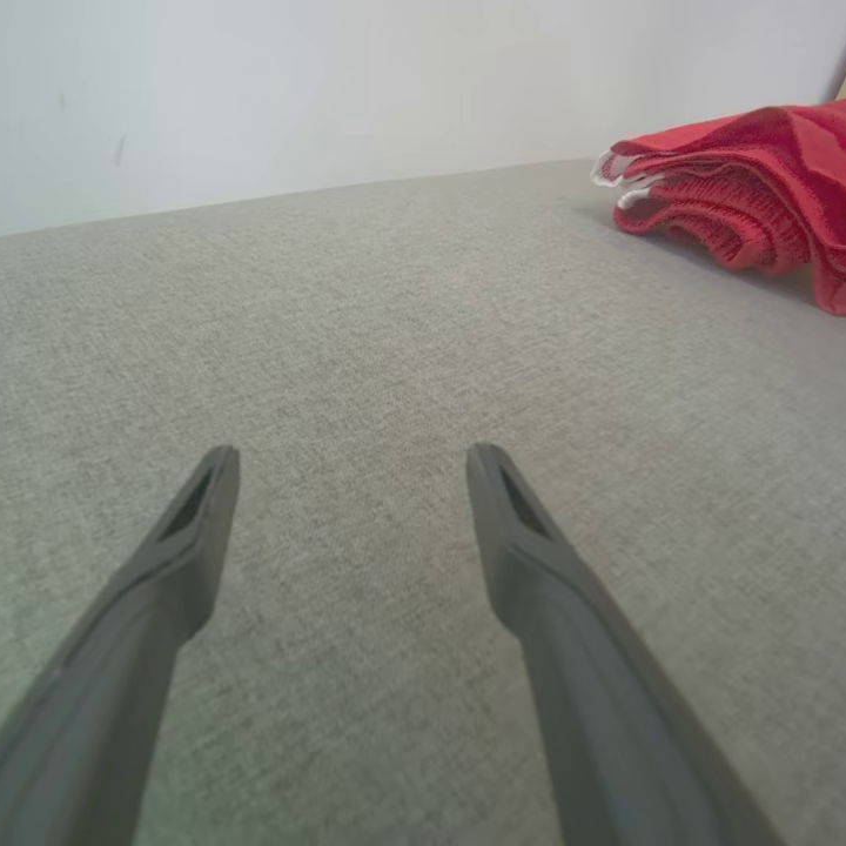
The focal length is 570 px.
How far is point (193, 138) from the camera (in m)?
0.46
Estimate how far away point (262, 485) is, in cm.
13.5
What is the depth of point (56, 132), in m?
0.40
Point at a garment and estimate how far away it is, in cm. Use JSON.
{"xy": [781, 183], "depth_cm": 23.8}
